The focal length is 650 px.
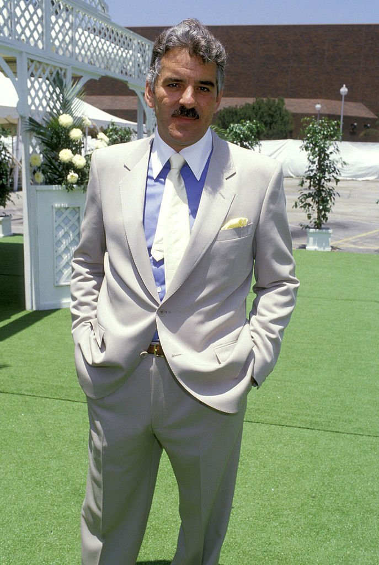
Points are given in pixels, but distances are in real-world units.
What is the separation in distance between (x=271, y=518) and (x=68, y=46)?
5.94 meters

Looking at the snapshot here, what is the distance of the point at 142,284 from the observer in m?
1.88

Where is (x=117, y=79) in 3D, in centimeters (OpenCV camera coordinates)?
(-100, -284, 912)

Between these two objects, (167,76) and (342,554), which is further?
(342,554)

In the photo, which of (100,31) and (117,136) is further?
(117,136)

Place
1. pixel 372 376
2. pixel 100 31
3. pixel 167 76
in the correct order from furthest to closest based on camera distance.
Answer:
pixel 100 31, pixel 372 376, pixel 167 76

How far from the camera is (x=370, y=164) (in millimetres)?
29641

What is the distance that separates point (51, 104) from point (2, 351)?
124 inches

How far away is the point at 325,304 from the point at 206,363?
18.6 ft

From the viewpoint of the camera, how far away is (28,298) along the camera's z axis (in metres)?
6.86

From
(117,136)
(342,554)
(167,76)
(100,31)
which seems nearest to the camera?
(167,76)

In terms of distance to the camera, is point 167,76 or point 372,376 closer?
point 167,76

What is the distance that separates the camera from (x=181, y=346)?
6.08 feet

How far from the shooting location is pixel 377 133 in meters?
43.7

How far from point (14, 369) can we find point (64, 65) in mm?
3823

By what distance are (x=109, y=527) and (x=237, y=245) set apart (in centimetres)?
97

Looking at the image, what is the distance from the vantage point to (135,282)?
1.88 m

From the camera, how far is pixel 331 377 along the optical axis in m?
4.92

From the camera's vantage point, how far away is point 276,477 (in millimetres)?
3354

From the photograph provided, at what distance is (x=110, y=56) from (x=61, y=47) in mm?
1399

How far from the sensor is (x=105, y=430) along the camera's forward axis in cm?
194

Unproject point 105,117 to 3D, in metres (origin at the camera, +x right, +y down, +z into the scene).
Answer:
(-2.26, -4.44, 17.58)

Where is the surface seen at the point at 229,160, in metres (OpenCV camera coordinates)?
(0.12, -0.37, 1.96)
